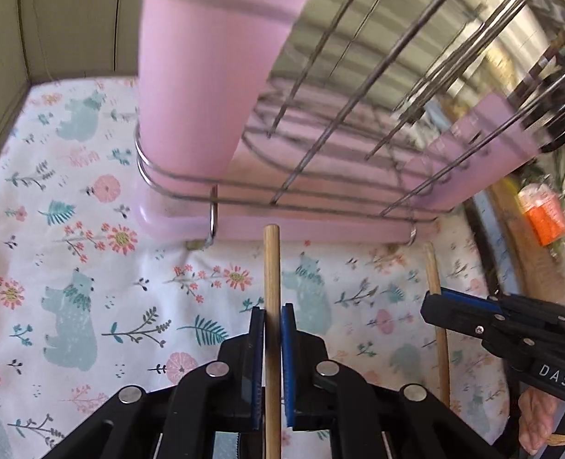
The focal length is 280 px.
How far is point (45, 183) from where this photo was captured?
0.154m

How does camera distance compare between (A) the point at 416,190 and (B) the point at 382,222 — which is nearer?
(A) the point at 416,190

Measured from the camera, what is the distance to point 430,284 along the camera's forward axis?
0.159 meters

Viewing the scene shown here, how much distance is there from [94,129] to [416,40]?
110.2 cm

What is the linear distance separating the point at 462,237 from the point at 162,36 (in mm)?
364

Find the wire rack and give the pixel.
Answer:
(362, 121)

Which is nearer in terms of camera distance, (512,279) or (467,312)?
(467,312)

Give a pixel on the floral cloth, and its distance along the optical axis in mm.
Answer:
(86, 297), 144 mm

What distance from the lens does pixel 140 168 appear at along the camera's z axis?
5.99 inches

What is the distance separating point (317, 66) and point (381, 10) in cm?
33.2

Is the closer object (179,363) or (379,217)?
(179,363)

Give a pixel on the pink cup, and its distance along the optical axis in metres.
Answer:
(202, 89), 0.095 metres

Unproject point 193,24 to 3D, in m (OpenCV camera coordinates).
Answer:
(-0.027, -0.064, 0.068)

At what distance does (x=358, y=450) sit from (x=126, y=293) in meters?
0.161

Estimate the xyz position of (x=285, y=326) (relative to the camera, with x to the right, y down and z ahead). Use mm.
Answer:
(1, 36, 103)

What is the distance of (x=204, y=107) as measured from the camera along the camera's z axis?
104mm

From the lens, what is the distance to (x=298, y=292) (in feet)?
0.662

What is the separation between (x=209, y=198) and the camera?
0.166 metres

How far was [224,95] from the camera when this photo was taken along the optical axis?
0.102 m

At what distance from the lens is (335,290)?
0.705 ft
